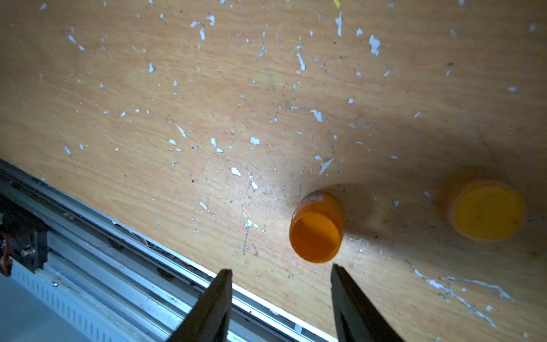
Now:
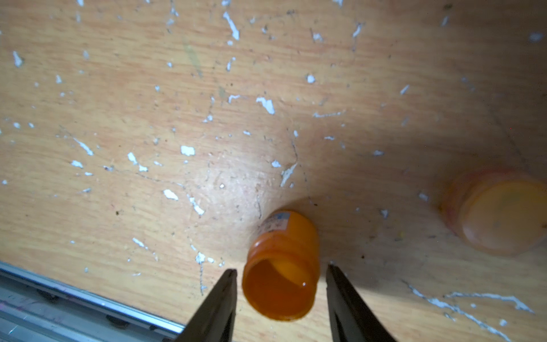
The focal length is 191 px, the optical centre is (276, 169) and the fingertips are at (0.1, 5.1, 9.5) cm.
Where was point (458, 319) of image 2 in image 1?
[451, 300]
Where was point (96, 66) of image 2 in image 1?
[203, 78]
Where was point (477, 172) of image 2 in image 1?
[468, 180]
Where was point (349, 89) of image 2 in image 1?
[377, 110]
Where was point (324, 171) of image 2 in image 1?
[353, 166]
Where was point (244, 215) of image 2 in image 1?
[288, 193]
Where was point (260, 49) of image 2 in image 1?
[318, 78]
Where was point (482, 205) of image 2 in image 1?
[468, 203]
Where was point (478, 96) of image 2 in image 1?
[470, 124]
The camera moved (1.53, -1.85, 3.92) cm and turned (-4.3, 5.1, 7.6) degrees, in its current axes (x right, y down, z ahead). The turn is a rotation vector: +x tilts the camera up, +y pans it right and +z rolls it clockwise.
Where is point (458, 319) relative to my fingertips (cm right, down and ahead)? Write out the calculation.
In image 1: (451, 300)
Lens distortion: small
Without the rotation = (451, 300) rotated by (4.3, -5.1, -7.6) degrees = (429, 251)
Disparity in y = 251 - 319 = -68 px
Pixels from centre = 251 - 169 = 82 px
Depth = (focal length * move down - pixels from centre * move ahead) / disparity = (191 * (-1.85) - 82 * 3.92) / (-68) = (-353.35 - 321.44) / (-68) = -674.79 / (-68) = 9.9 cm
Right of the camera ~ 9.4 cm
Down from the camera ~ 7.3 cm
Offset = (right, down, depth) - fingertips = (9.4, 7.3, 9.9) - (0.1, 5.1, 9.5) = (9.3, 2.2, 0.4) cm
Between the fingers? no
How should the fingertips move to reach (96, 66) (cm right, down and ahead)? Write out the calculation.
In image 1: (203, 78)
Lens distortion: small
Without the rotation = (203, 78) rotated by (4.3, -5.1, -7.6) degrees = (166, 68)
Disparity in x = 166 - 96 = 70 px
Pixels from centre = 166 - 276 = -110 px
Depth = (focal length * move right - pixels from centre * move ahead) / disparity = (191 * 1.53 - (-110) * 3.92) / 70 = (292.23 - (-431.2)) / 70 = 723.43 / 70 = 10.3 cm
Right of the camera ~ -9.7 cm
Down from the camera ~ -5.2 cm
Offset = (right, down, depth) - fingertips = (-9.7, -5.2, 10.3) - (0.1, 5.1, 9.5) = (-9.8, -10.3, 0.8) cm
Between the fingers? no
